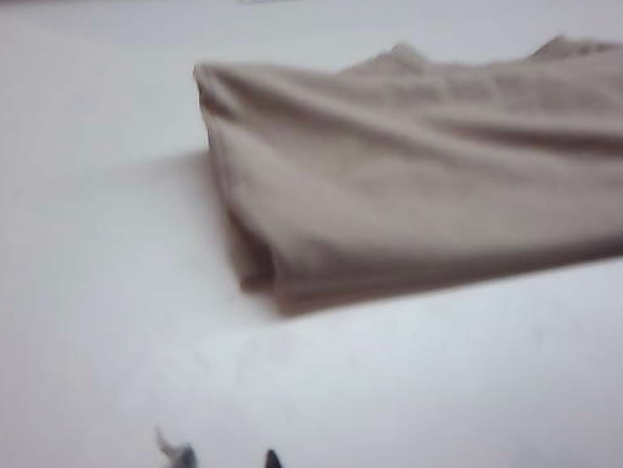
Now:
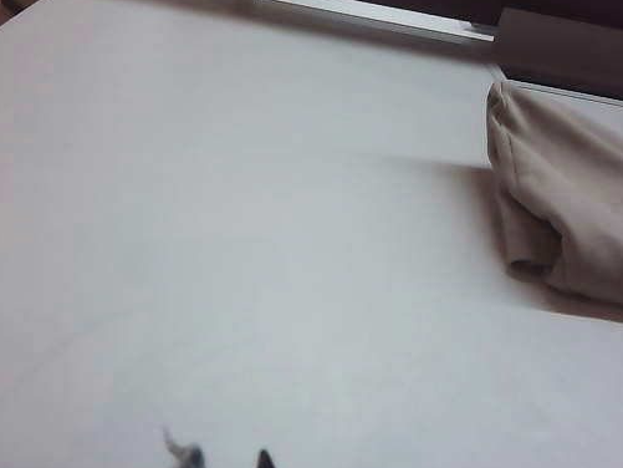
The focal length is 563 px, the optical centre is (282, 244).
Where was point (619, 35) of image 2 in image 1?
out of view
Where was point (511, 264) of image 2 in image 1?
[243, 278]
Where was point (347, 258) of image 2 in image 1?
[76, 340]
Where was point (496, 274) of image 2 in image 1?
[229, 298]
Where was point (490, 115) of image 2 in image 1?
[201, 105]
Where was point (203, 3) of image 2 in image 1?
out of view
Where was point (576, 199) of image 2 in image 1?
[288, 194]
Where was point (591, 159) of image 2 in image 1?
[309, 124]
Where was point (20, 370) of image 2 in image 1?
out of view
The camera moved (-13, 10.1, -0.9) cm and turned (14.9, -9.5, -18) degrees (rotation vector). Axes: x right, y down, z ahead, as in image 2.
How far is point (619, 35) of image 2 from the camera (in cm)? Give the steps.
Same point in image 1: out of view, so can't triangulate
Depth ≈ 68.0 cm
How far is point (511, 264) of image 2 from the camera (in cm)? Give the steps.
Same point in image 1: (243, 278)
Lens distortion: small
Without the rotation = (243, 278) rotated by (-14.9, 9.5, 18) degrees = (303, 429)
Parallax in x = 303 - 511 = -208 px
Pixels from centre = 303 - 282 = 21 px
Depth = (focal length * move right - pixels from centre * move ahead) / parallax = (563 * (-13) - 21 * (-0.9)) / (-208) = (-7319 - (-18.9)) / (-208) = -7300.1 / (-208) = 35.1 cm
